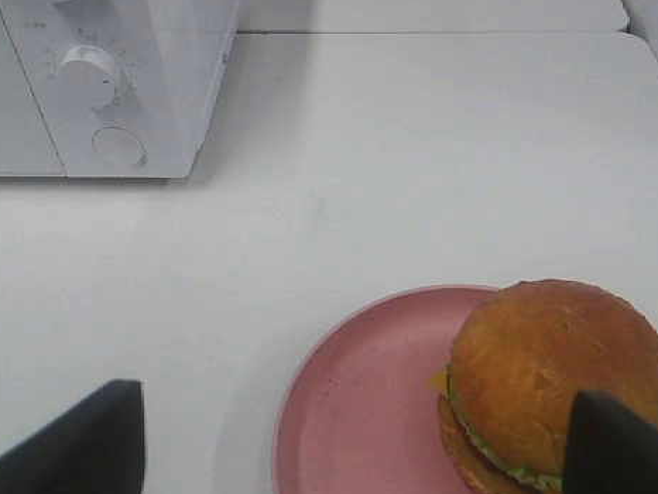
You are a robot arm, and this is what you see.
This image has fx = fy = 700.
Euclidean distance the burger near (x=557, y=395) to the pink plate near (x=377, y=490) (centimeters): 11.7
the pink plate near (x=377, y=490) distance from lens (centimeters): 36.0
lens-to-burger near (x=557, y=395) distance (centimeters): 29.0
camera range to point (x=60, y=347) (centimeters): 44.8
